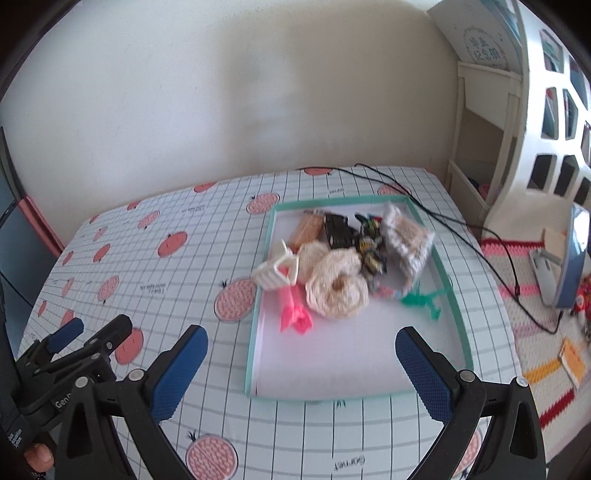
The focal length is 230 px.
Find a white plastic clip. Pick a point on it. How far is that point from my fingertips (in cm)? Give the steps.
Where the fingertips would meet: at (301, 322), depth ≈ 12.9 cm
White plastic clip: at (267, 276), depth ≈ 24.4 cm
Forward = object depth − fingertip depth = 24.4 − 12.9 = 11.5 cm
Right of the fingertips ≈ -3.5 cm
Down from the fingertips ≈ -1.9 cm
Straight-line distance = √(forward² + right² + down²) = √(11.5² + (-3.5)² + (-1.9)²) = 12.2 cm
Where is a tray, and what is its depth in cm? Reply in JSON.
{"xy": [343, 359], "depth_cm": 22.0}
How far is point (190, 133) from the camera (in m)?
0.49
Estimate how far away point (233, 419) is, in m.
0.19
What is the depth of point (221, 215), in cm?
42.7
